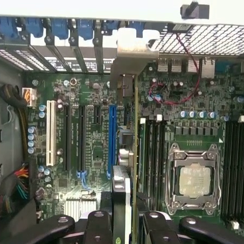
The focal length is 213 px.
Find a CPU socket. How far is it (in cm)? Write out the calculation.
Location: (194, 181)
Endpoints: (193, 151), (193, 209)
Span in the image = 209 - 151 = 58 px
Actual span ≈ 8.3 cm
Depth = focal length × actual span / span in the image = 213 × 8.3 / 58 = 30.5 cm
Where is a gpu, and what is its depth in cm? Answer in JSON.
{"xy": [123, 201], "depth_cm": 12.4}
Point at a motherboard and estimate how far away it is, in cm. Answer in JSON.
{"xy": [91, 156], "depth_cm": 29.3}
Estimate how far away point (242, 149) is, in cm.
29.6
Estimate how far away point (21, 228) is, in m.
0.231
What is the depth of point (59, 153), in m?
0.281
